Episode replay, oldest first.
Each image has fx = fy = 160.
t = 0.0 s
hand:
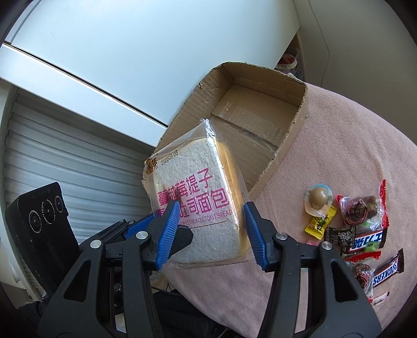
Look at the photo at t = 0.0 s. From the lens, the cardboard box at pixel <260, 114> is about 24.2 cm away.
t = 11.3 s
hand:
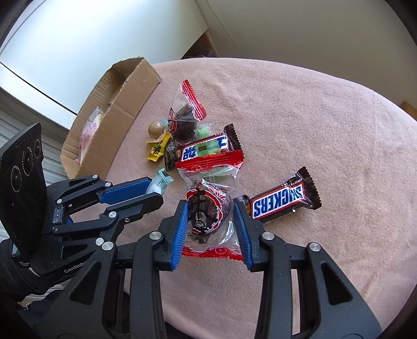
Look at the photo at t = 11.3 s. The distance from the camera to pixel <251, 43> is 49.9 cm.
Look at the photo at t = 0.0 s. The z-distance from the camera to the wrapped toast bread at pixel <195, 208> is 11.7 cm.
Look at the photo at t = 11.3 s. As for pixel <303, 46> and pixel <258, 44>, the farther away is pixel <258, 44>.
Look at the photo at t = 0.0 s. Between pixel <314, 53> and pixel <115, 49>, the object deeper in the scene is pixel <314, 53>.
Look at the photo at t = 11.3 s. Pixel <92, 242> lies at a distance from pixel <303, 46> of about 72.3 cm.
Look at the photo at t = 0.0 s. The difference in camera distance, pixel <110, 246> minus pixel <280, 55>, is -31.9 cm.
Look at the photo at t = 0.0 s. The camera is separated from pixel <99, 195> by 36.7 cm.
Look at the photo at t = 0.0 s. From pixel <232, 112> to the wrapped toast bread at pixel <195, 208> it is 20.2 cm.
